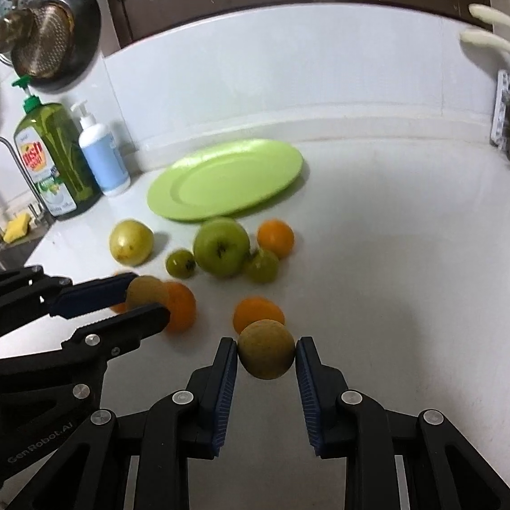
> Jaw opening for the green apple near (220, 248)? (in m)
0.046 m
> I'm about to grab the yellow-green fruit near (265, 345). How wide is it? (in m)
0.025 m
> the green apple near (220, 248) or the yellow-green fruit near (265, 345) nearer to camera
the yellow-green fruit
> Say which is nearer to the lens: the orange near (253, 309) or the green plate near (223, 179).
the orange
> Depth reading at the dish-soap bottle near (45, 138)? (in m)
0.305 m
